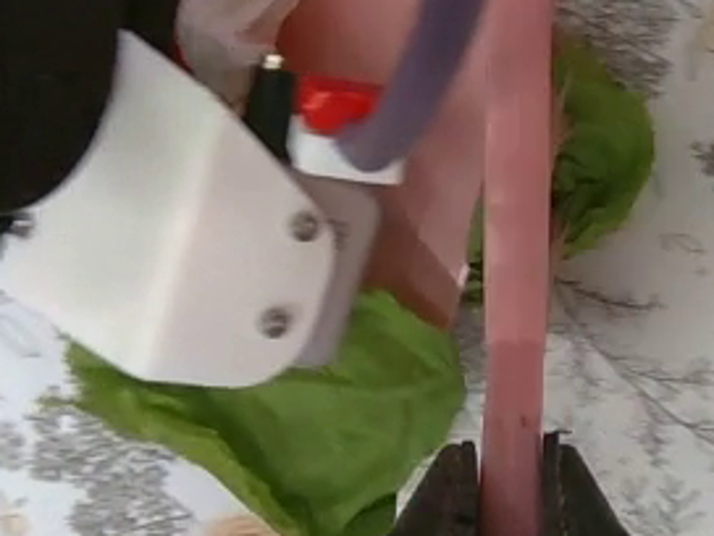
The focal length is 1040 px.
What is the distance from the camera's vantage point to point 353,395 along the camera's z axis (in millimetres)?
248

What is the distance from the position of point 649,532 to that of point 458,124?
13.5cm

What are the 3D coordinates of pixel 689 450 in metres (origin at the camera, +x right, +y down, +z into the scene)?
(0.094, 0.052, 0.280)

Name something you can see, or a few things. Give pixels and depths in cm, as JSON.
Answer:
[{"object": "green scrap", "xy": [300, 432], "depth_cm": 25.7}]

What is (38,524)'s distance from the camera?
367mm

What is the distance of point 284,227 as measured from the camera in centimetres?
19.9

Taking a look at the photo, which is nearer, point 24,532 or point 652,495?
point 652,495

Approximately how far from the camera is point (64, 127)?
0.416 feet

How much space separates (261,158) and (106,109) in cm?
5.9

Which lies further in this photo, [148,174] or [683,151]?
[683,151]

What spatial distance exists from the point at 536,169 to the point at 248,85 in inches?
2.87

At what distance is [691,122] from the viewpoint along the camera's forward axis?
0.866 feet

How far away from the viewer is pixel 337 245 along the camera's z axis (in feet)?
0.688

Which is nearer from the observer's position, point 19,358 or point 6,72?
point 6,72

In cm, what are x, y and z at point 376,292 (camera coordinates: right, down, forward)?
(0.5, 0.6, 23.9)

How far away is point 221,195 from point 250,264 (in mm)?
15

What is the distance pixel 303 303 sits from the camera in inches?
8.19

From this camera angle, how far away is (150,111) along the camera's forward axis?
188 millimetres
